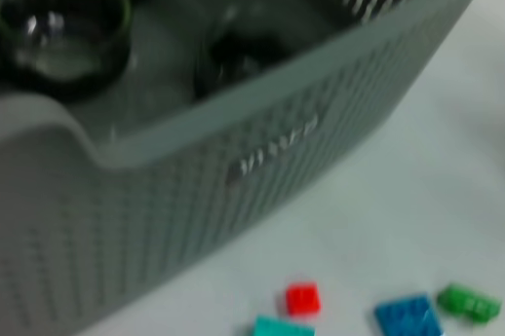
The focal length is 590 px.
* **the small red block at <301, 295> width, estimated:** 0.7 inches
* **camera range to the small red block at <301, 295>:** 12.8 inches
